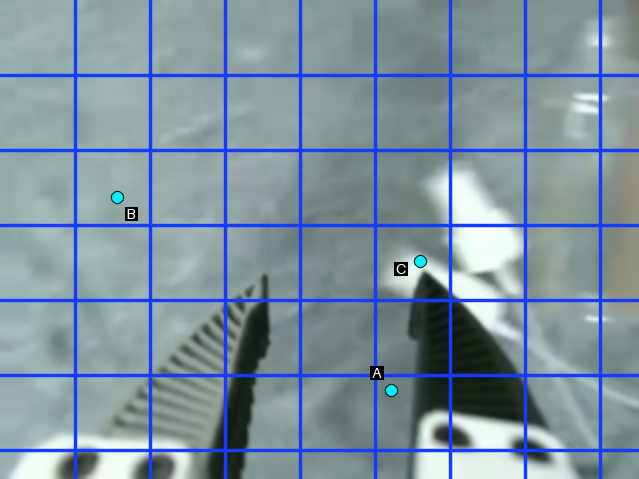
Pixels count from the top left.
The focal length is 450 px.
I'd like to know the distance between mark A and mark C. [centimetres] 4.9
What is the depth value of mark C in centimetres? 16.6
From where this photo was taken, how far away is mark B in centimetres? 15.5
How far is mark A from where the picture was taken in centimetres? 16.7
